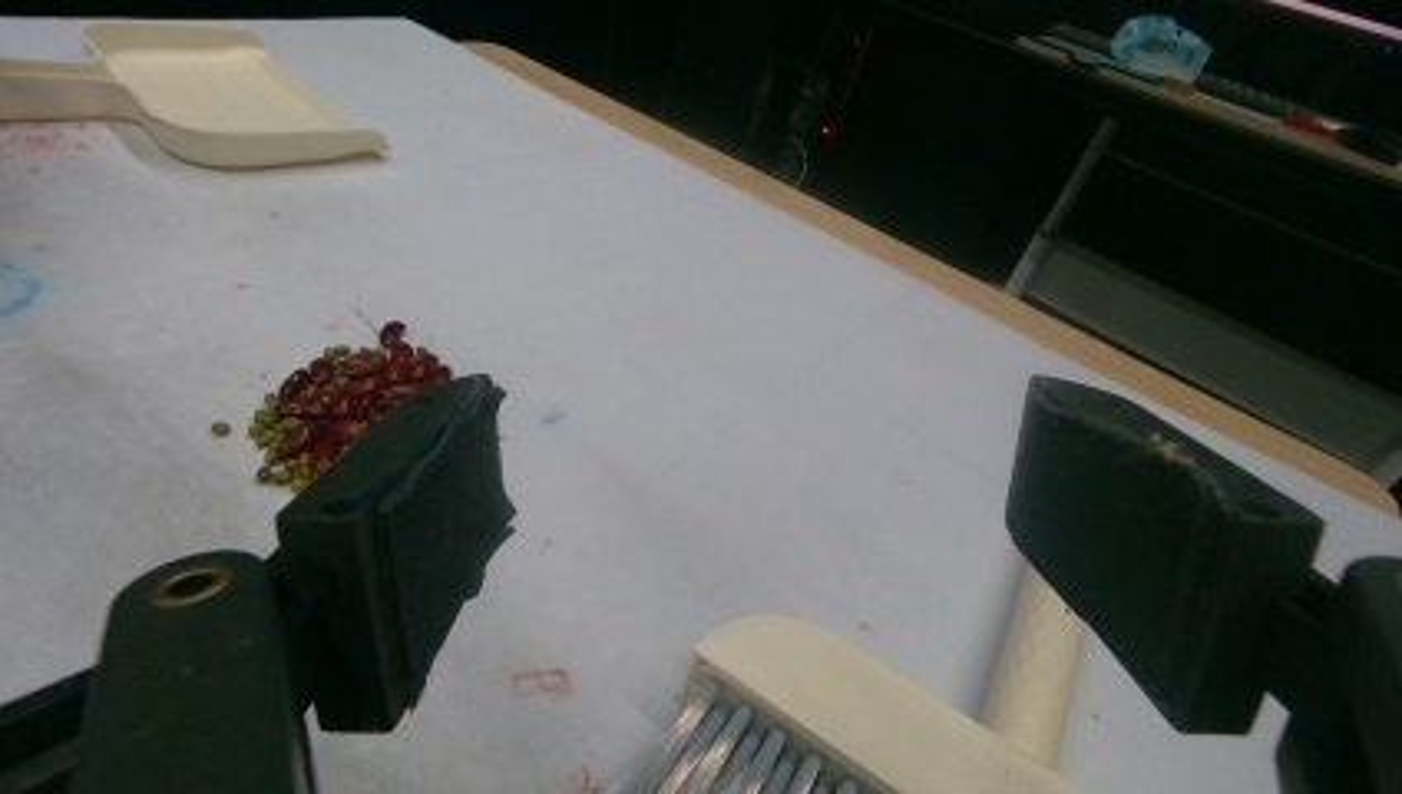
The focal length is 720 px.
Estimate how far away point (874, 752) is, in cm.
18.6
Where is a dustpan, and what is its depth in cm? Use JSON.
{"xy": [193, 81], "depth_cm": 41.9}
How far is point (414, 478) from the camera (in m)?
0.07
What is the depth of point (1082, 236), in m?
1.51
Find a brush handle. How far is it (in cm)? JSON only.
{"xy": [1039, 660], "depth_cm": 22.7}
